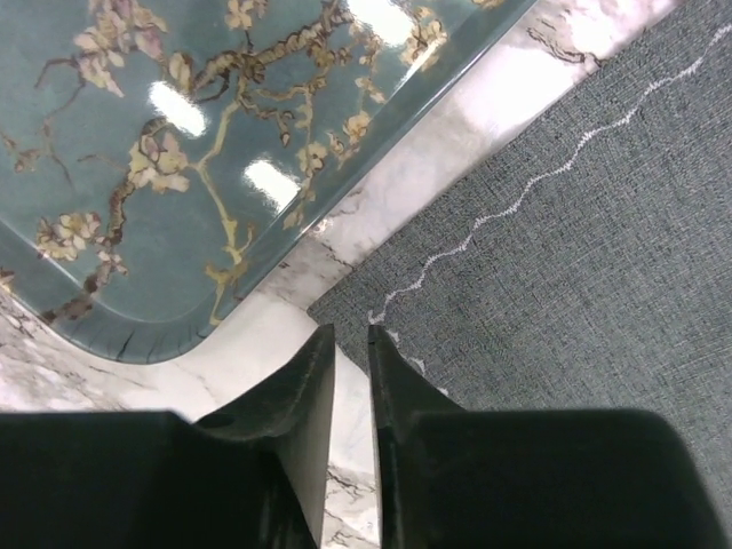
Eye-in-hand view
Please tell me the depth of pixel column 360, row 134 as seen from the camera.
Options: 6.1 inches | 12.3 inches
6.1 inches
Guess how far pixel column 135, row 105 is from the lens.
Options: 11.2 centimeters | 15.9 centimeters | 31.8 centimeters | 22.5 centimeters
15.9 centimeters
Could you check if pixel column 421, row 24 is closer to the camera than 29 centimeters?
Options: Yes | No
Yes
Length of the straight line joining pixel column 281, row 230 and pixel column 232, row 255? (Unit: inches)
1.1 inches
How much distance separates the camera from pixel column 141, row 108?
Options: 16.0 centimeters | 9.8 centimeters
16.0 centimeters
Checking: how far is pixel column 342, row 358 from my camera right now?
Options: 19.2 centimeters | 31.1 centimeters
19.2 centimeters
